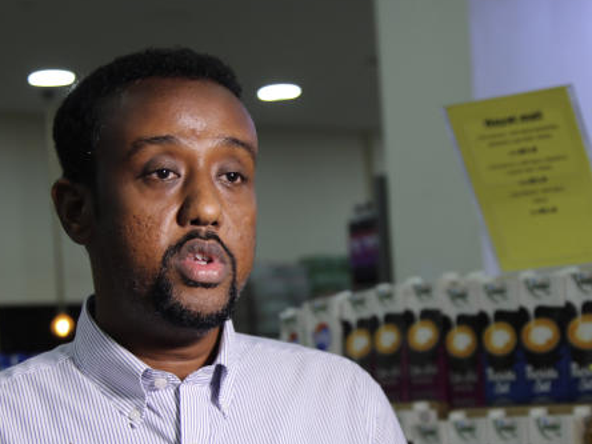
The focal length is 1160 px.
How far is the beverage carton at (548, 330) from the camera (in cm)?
256.8
